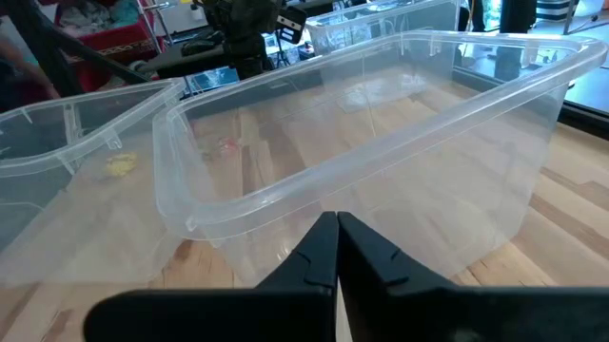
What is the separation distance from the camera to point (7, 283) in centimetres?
33.6

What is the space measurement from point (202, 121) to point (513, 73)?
247 mm

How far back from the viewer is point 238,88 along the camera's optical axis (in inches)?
10.63

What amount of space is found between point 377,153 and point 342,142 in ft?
0.63

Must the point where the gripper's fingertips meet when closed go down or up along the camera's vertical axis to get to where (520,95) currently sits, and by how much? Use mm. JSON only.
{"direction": "up", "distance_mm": 58}

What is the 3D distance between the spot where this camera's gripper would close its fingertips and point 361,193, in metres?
0.05

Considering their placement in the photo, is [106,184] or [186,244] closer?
[106,184]

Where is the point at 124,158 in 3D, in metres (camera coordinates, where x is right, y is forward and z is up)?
(-0.166, 0.276, 0.012)

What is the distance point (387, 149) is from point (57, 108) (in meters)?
0.43

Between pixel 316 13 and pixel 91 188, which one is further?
pixel 316 13

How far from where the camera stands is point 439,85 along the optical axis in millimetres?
285

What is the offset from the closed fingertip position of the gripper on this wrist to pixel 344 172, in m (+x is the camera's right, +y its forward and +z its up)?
(0.005, 0.022, 0.018)

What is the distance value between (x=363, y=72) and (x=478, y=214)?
16.9cm

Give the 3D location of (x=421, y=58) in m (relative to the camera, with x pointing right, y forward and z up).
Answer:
(0.108, 0.295, 0.109)

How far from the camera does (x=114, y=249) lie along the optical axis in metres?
0.30

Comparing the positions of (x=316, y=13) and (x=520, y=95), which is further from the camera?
(x=316, y=13)

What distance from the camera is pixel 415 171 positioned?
0.16 meters

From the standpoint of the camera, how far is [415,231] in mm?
193

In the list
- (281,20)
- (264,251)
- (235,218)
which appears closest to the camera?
(235,218)

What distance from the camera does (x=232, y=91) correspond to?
0.882ft

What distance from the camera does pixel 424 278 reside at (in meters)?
0.06

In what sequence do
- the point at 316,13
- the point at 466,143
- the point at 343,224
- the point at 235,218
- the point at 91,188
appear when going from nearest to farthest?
the point at 343,224 < the point at 235,218 < the point at 466,143 < the point at 91,188 < the point at 316,13

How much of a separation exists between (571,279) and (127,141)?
0.37 meters

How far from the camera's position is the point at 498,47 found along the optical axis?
228 mm

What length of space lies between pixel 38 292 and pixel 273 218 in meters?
0.34

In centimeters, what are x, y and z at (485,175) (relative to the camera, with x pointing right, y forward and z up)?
(11.2, 19.4, -0.2)

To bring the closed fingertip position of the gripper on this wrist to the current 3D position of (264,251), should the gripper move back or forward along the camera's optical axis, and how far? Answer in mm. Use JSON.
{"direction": "forward", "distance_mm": 36}
